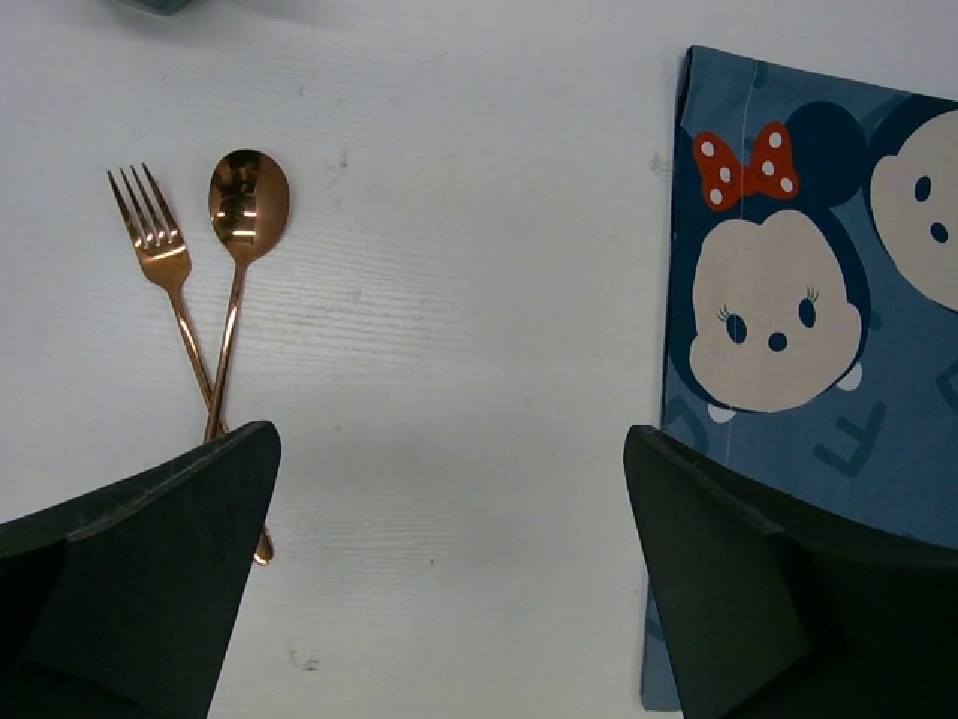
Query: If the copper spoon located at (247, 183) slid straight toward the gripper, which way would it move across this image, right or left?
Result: right
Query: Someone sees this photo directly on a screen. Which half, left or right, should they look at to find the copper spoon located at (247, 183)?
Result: left
